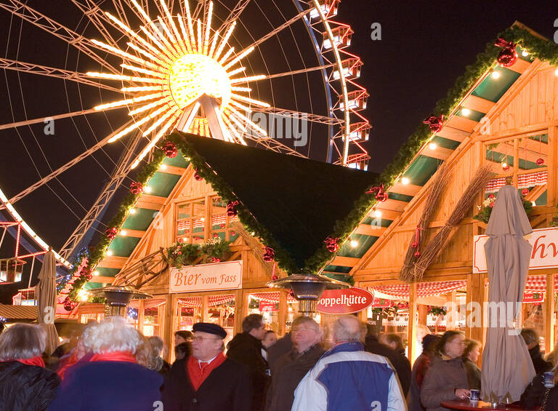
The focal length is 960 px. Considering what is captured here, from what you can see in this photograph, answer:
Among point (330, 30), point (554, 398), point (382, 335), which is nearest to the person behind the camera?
point (554, 398)

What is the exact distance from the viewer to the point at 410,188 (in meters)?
15.2

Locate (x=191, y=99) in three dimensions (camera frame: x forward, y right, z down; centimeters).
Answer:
(2344, -215, -260)

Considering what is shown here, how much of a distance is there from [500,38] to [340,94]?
13.4 m

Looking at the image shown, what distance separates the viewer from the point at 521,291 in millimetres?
9995

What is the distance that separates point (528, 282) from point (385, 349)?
4243 millimetres

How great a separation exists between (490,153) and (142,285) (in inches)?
346

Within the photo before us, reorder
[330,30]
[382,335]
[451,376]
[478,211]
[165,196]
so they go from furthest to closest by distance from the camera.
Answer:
1. [330,30]
2. [165,196]
3. [478,211]
4. [382,335]
5. [451,376]

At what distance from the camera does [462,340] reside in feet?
30.6

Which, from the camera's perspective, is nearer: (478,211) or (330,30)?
(478,211)

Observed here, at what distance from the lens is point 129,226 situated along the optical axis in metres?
20.8

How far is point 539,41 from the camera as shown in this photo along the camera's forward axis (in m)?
12.8

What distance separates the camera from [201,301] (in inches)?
768

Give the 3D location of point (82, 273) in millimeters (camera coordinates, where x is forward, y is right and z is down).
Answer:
(20951, -4279, 1485)

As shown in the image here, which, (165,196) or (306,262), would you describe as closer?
(306,262)

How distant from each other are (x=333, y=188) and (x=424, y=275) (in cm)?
646

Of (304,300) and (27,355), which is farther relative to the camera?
(304,300)

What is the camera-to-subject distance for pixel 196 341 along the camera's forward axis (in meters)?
6.91

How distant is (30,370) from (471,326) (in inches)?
352

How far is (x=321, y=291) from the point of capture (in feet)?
46.5

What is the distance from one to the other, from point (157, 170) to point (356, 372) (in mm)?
14651

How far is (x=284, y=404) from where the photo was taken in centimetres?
778

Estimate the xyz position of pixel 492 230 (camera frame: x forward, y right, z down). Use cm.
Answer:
(1038, 229, 27)
